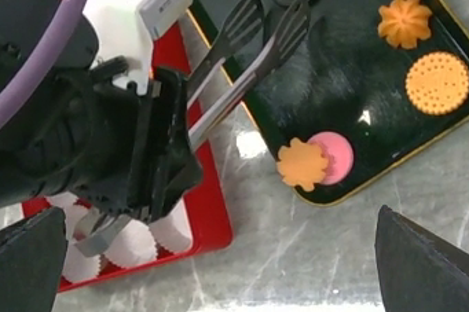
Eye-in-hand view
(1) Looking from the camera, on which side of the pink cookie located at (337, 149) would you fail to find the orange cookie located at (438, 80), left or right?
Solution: left
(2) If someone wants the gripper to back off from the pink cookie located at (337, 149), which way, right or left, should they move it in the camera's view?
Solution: left
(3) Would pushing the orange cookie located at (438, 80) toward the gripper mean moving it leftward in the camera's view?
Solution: yes
